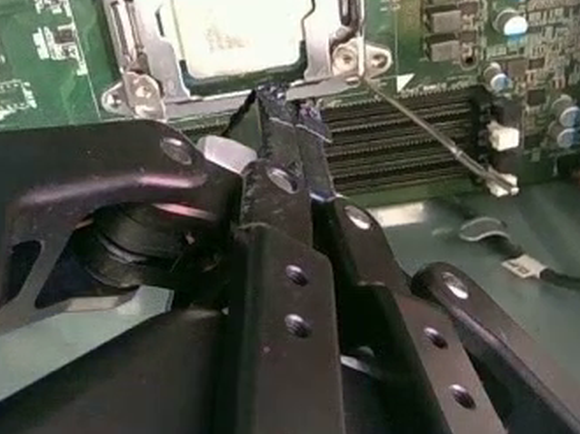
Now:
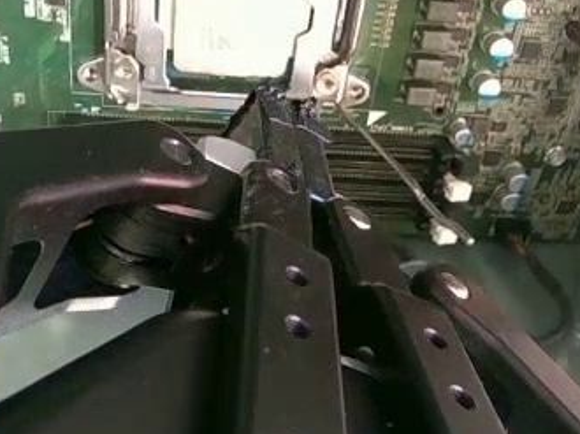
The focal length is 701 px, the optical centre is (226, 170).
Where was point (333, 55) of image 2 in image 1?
[345, 29]
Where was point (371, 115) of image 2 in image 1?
[399, 80]
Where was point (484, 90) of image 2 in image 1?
[509, 29]
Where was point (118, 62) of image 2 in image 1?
[136, 83]
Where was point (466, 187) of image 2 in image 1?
[513, 132]
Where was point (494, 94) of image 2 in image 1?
[522, 30]
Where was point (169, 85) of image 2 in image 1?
[190, 94]
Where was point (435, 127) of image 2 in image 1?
[468, 78]
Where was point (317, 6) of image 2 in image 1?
out of view
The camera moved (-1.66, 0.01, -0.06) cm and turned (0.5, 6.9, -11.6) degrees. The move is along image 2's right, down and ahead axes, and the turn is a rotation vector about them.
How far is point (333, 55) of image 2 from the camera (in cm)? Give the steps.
Match in image 1: (345, 29)
Lens distortion: small
Without the rotation = (345, 29) rotated by (-0.5, -6.9, 11.6) degrees = (285, 55)
Shift in x = 285 - 333 = -48 px
Pixels from centre = 285 - 226 = 59 px
Depth = (focal length * move right - pixels from centre * move ahead) / shift = (701 * (-1.66) - 59 * (-0.06)) / (-48) = (-1163.66 - (-3.54)) / (-48) = -1160.12 / (-48) = 24.2 cm
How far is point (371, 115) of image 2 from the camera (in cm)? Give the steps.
Match in image 1: (399, 80)
Lens distortion: small
Without the rotation = (399, 80) rotated by (-0.5, -6.9, 11.6) degrees = (326, 116)
Shift in x = 326 - 371 = -45 px
Pixels from centre = 326 - 226 = 100 px
Depth = (focal length * move right - pixels from centre * move ahead) / shift = (701 * (-1.66) - 100 * (-0.06)) / (-45) = (-1163.66 - (-6)) / (-45) = -1157.66 / (-45) = 25.7 cm
